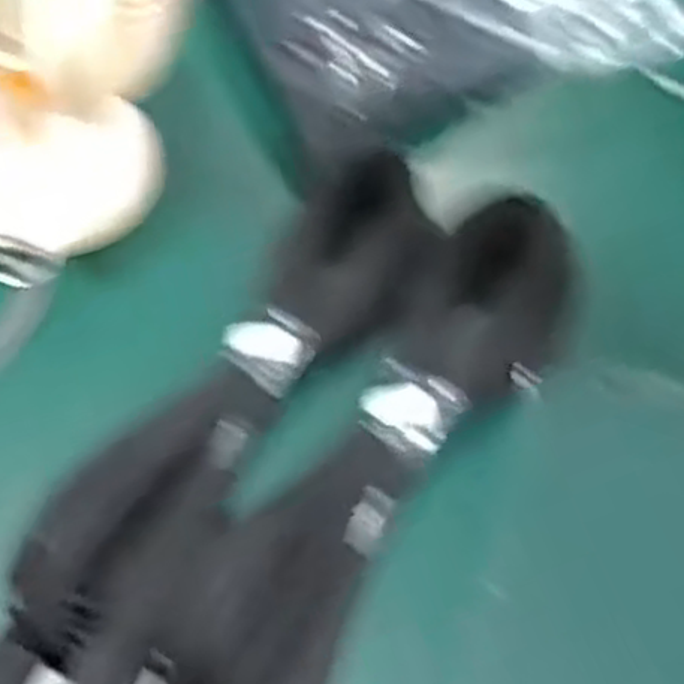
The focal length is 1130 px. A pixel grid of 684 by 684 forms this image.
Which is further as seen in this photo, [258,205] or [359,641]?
[258,205]

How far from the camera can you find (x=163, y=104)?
942mm

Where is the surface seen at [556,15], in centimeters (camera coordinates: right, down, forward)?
(17.9, -27.4, 94.1)

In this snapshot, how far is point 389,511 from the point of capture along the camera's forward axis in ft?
2.414

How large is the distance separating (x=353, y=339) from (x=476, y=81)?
0.881 feet

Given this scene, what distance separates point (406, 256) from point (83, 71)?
28.5 cm

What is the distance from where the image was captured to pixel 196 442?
0.738 metres

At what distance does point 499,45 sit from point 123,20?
1.456ft

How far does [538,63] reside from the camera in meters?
0.967

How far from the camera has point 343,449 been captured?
744 millimetres

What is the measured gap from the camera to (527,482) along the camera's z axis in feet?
2.638

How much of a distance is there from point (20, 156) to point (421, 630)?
45.6 cm

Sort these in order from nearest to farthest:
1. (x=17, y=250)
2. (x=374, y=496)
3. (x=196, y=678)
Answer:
(x=196, y=678) < (x=374, y=496) < (x=17, y=250)

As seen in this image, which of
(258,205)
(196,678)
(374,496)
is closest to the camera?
(196,678)

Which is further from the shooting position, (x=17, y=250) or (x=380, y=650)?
(x=17, y=250)

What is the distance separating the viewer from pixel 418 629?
2.399 feet

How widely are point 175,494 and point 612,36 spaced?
1.680 ft

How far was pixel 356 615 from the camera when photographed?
0.714 meters

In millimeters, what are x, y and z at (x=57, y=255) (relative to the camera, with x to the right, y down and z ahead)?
(-213, -65, 827)

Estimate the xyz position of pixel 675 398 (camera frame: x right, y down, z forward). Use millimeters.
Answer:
(240, 40, 842)

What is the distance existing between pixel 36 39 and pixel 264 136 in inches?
11.49

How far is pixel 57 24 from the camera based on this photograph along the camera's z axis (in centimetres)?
65.2

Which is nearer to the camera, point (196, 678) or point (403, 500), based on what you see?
point (196, 678)
